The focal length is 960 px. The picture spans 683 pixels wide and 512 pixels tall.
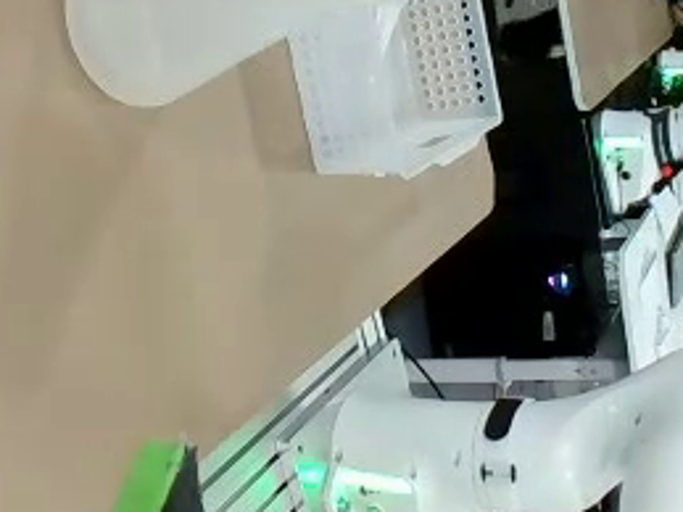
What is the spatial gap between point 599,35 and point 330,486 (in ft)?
4.281

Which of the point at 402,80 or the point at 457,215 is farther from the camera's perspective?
the point at 457,215

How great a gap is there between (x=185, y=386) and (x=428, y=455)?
373 mm

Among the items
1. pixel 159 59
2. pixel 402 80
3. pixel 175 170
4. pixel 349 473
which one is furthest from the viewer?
pixel 349 473

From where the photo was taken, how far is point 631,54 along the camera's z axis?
82.29 inches

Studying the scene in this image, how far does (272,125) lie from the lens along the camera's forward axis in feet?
2.110

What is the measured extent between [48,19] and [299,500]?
1.796 feet

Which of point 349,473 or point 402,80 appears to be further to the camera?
point 349,473

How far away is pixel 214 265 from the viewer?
0.581 m

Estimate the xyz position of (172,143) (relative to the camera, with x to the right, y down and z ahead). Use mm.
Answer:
(-100, -64, 553)

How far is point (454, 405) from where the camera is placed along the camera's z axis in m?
0.894

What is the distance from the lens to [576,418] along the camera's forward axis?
82.4 centimetres

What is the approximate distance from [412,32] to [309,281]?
0.272 metres

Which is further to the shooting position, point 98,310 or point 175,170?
point 175,170

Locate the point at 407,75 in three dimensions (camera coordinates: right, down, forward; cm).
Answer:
(5.6, -15.7, 82.2)

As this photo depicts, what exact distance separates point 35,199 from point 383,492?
1.714ft

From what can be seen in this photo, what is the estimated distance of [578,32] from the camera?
1755 mm

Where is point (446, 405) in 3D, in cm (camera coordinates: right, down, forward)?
(9.8, 14.2, 89.8)

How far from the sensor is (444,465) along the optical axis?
85.6 cm

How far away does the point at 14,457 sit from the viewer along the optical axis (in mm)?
435

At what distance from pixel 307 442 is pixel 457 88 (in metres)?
0.353

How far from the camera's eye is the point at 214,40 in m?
0.475

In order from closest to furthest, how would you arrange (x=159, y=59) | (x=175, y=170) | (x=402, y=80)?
(x=159, y=59), (x=175, y=170), (x=402, y=80)
